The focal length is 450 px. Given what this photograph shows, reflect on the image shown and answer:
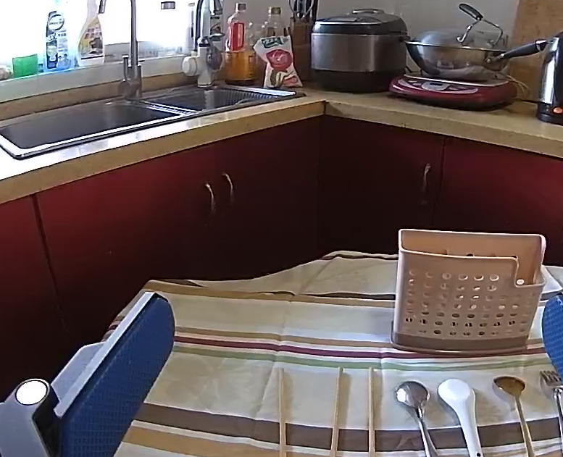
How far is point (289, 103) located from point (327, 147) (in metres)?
0.181

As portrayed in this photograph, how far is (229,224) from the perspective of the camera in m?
1.031

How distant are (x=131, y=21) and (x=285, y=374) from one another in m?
1.083

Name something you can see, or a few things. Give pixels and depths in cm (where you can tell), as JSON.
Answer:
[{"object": "steel fork", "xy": [561, 418], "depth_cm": 39.4}, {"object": "sink", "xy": [106, 122]}, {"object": "gold spoon", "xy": [522, 429], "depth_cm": 39.7}, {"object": "steel spoon", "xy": [422, 426], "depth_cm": 42.6}, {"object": "beige perforated utensil holder", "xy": [469, 296], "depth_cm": 49.0}, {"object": "white ceramic spoon", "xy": [463, 416], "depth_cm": 41.8}]

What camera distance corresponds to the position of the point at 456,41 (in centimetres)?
103.5

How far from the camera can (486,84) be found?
105.8cm

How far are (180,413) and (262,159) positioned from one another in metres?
0.701

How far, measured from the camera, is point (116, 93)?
4.188 ft

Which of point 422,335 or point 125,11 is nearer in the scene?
point 422,335

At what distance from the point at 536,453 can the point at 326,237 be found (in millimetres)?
1001

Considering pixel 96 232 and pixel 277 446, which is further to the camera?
pixel 96 232

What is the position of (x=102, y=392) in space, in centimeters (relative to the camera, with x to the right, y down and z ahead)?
(-3.9, 3.5, 8.5)

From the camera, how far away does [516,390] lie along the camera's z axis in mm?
447

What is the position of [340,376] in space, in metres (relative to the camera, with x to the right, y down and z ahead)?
(0.065, 0.178, 0.513)

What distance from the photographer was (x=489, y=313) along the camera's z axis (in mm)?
496

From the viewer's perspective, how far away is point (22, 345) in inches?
27.72

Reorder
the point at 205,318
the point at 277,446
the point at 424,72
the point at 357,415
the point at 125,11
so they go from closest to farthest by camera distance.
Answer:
the point at 277,446 < the point at 357,415 < the point at 205,318 < the point at 424,72 < the point at 125,11

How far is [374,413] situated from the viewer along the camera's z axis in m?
0.454
